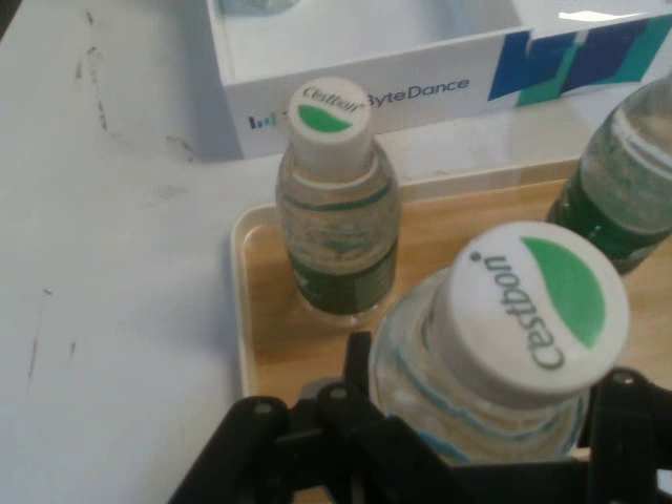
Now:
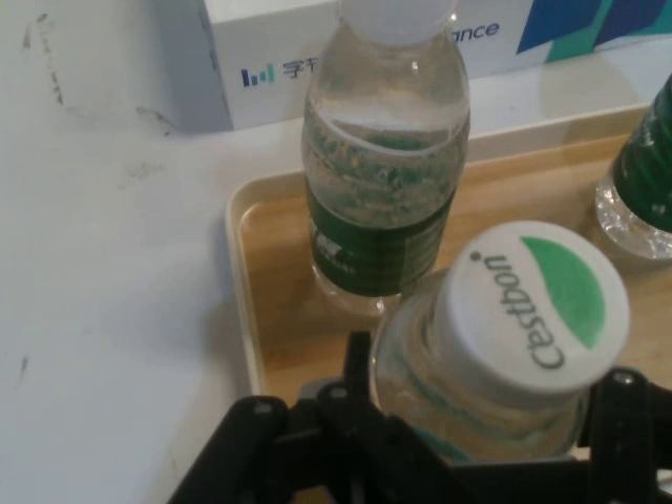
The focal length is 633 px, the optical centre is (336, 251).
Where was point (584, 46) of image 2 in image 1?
[550, 94]
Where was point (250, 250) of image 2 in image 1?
[250, 265]
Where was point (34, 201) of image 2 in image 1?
[82, 215]
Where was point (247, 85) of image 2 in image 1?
[254, 127]
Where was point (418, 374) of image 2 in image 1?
moved
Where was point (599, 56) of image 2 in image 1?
[565, 101]
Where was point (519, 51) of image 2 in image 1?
[490, 99]
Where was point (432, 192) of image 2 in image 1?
[371, 253]
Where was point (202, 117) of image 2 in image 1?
[219, 146]
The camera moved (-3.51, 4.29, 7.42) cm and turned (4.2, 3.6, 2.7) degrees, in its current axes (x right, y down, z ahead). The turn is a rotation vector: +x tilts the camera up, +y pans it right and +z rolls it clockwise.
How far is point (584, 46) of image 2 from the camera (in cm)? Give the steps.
Same point in image 1: (550, 94)
Lens distortion: small
Without the rotation = (550, 94) rotated by (-4.2, -3.6, -2.7) degrees = (497, 136)
Parallax in y = 136 - 46 = 90 px
Pixels from centre = 136 - 251 = -115 px
Depth = (focal length * move down - pixels from centre * move ahead) / parallax = (633 * 4.29 - (-115) * 7.42) / 90 = (2715.57 - (-853.3)) / 90 = 3568.87 / 90 = 39.7 cm
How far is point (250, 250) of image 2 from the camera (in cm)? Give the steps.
Same point in image 1: (250, 265)
Lens distortion: small
Without the rotation = (250, 265) rotated by (-4.2, -3.6, -2.7) degrees = (210, 317)
Parallax in y = 317 - 250 = 67 px
Pixels from centre = 317 - 251 = 66 px
Depth = (focal length * move down - pixels from centre * move ahead) / parallax = (633 * 4.29 - 66 * 7.42) / 67 = (2715.57 - 489.72) / 67 = 2225.85 / 67 = 33.2 cm
